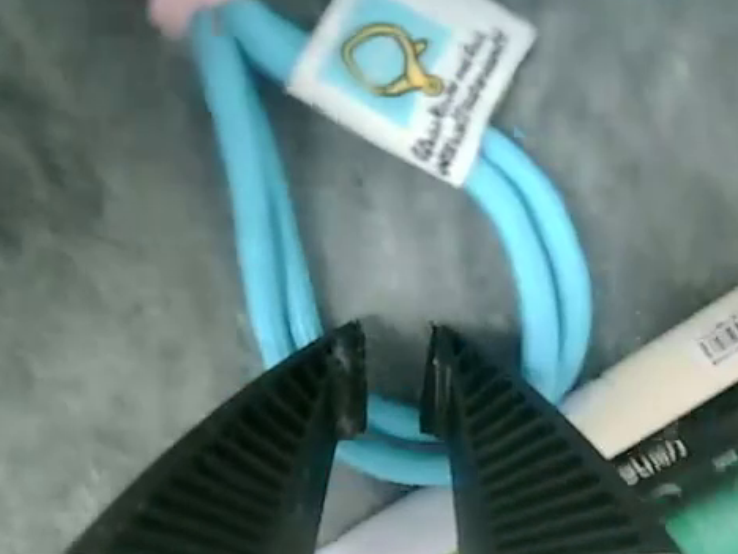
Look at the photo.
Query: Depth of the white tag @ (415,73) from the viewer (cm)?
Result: 10.6
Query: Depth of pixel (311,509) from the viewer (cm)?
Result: 10.1
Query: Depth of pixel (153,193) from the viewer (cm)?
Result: 11.4
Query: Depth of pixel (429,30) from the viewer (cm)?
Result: 10.5
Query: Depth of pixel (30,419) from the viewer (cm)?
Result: 12.5
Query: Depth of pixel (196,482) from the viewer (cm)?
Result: 8.9
